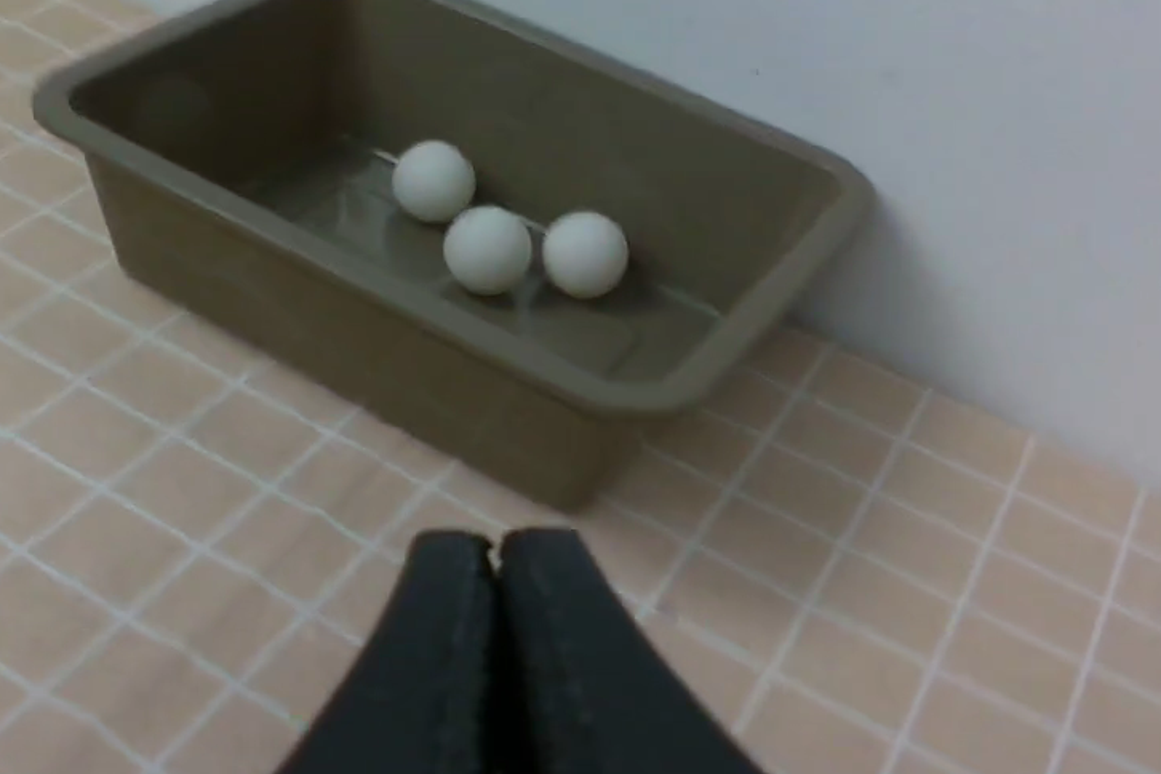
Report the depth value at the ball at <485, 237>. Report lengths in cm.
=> 64.3 cm
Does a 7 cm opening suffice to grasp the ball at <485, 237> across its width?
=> yes
